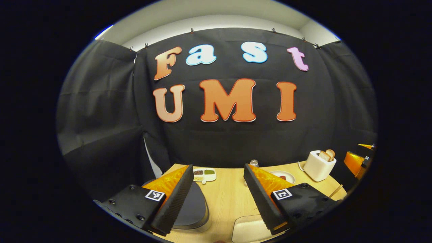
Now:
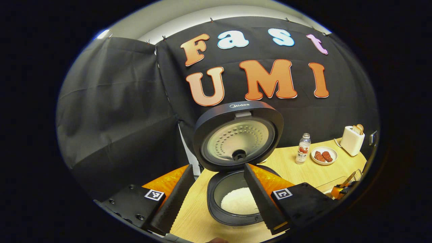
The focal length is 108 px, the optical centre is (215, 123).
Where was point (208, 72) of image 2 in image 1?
[171, 89]
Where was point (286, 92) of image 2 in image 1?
[243, 115]
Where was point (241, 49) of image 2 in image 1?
[206, 66]
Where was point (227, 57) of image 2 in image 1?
[191, 74]
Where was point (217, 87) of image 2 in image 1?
[177, 104]
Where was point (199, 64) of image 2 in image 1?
[166, 79]
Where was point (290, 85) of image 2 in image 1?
[249, 108]
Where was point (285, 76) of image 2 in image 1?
[245, 97]
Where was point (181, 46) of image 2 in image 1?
[156, 57]
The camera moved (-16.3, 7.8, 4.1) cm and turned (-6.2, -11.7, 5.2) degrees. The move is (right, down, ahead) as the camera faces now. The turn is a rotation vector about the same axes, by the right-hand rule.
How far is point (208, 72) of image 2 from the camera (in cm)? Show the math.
In image 1: (171, 89)
Lens distortion: too large to triangulate
Depth ≈ 75.5 cm
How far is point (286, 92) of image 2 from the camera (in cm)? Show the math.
In image 1: (243, 115)
Lens distortion: too large to triangulate
Depth ≈ 57.6 cm
